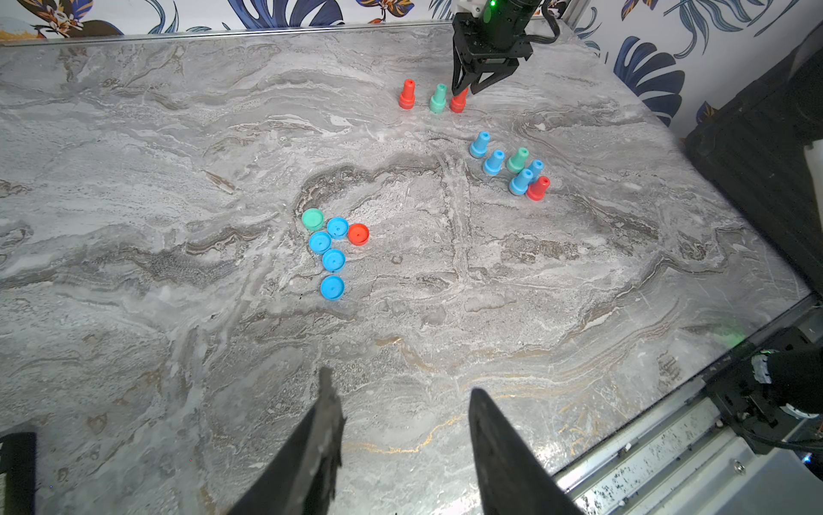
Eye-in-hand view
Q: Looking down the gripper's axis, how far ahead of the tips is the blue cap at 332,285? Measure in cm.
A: about 20.7 cm
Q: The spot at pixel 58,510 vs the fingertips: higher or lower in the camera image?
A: lower
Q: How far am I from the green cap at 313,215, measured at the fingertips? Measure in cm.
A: about 29.8 cm
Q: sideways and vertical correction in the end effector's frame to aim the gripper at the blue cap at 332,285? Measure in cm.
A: 8.1 cm left; 9.8 cm down
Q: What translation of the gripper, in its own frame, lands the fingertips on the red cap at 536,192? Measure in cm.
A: 19.0 cm right; 4.0 cm down; 34.3 cm forward
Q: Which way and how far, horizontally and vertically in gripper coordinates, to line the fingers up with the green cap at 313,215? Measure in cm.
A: 11.4 cm left; 4.6 cm down
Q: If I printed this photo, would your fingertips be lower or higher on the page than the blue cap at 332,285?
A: lower
